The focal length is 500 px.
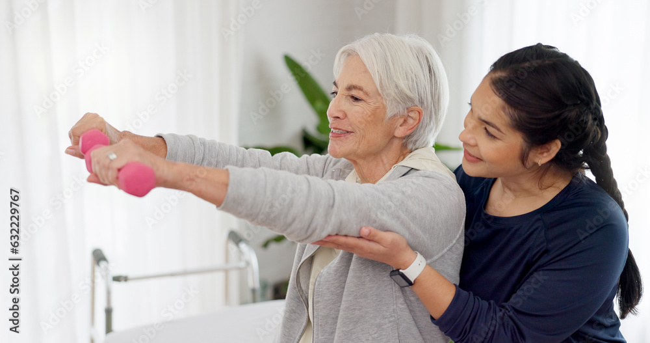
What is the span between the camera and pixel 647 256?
1.91m

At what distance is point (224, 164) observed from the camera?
4.36ft

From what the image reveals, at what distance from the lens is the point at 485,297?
119 cm

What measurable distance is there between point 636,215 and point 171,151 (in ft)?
5.73

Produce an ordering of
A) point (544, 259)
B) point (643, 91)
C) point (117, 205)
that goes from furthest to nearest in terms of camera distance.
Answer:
point (117, 205)
point (643, 91)
point (544, 259)

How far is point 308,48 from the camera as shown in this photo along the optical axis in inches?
127

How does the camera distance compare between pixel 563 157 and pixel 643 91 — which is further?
pixel 643 91

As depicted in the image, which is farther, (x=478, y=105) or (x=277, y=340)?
(x=277, y=340)

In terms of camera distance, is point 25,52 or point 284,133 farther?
point 284,133

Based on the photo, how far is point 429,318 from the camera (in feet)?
3.80

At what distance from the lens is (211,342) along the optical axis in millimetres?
1743

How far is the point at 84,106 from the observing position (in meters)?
2.19

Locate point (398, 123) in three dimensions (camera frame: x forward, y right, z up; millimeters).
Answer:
(1251, 184, 121)

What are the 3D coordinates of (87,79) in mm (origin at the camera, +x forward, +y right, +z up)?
(2178, -1040, 404)

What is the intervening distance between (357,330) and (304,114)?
87.4 inches

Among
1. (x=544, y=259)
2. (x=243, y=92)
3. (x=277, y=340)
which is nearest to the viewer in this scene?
(x=544, y=259)

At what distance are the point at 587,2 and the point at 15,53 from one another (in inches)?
91.8

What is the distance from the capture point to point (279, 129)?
308 cm

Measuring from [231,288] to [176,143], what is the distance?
174 cm

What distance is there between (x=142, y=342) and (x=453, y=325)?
3.81 ft

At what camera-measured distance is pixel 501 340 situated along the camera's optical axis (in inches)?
41.2

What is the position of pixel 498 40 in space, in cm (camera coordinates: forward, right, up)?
(249, 87, 66)

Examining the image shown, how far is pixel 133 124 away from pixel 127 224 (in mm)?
474
